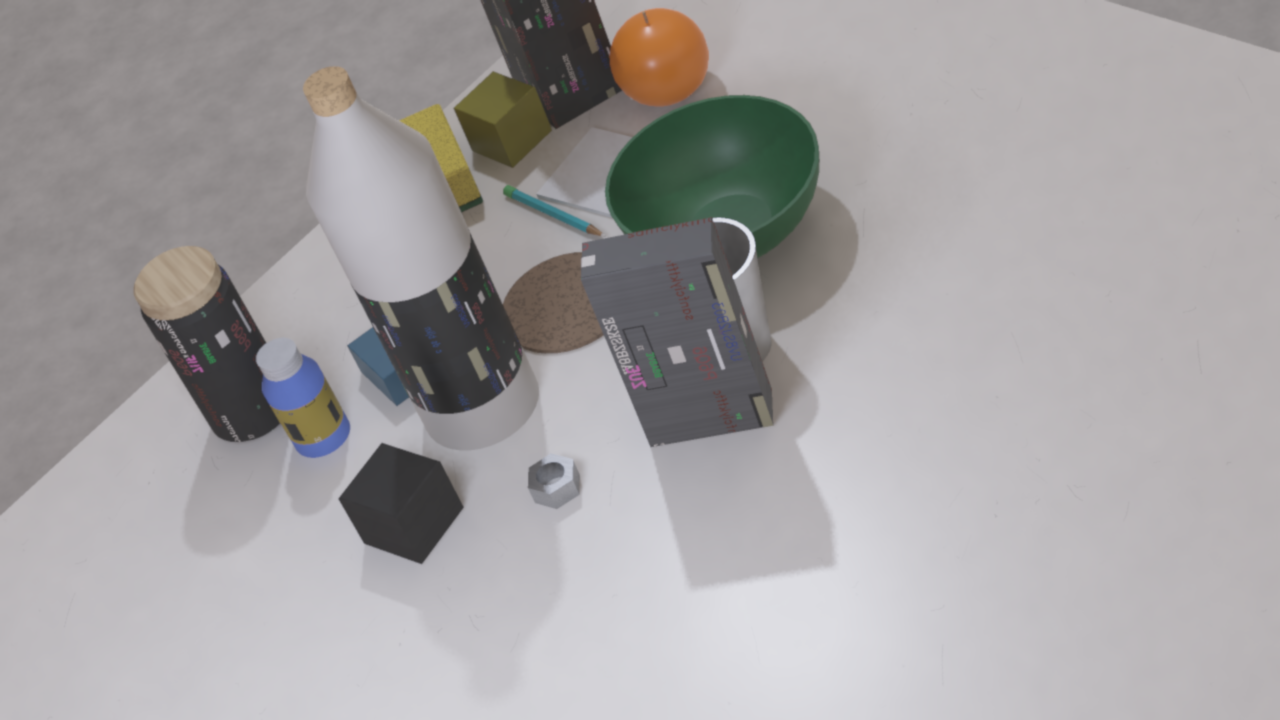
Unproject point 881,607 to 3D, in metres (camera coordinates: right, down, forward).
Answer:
(0.152, 0.156, 1.447)

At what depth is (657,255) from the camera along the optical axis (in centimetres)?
146.9

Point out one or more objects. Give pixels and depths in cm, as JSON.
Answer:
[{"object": "coaster", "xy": [552, 307], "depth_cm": 171.0}, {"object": "block", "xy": [401, 503], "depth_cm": 154.7}]

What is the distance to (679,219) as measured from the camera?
5.692ft

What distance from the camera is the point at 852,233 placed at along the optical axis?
66.23 inches

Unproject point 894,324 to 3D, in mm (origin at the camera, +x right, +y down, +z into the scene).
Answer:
(178, -25, 1609)

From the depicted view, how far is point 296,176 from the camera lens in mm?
3081

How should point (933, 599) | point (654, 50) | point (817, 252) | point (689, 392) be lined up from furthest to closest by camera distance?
point (654, 50) > point (817, 252) > point (689, 392) > point (933, 599)

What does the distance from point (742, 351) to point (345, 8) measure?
1928 millimetres

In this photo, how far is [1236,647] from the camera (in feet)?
4.451

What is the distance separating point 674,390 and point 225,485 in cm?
35.9

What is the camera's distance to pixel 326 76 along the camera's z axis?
57.27 inches

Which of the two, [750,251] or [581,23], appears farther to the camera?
[581,23]

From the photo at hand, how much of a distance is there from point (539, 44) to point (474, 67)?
1.352m

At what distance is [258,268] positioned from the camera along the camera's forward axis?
9.751ft

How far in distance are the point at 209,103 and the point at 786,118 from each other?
67.24 inches

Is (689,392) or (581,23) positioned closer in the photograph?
(689,392)

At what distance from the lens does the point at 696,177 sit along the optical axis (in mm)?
1750
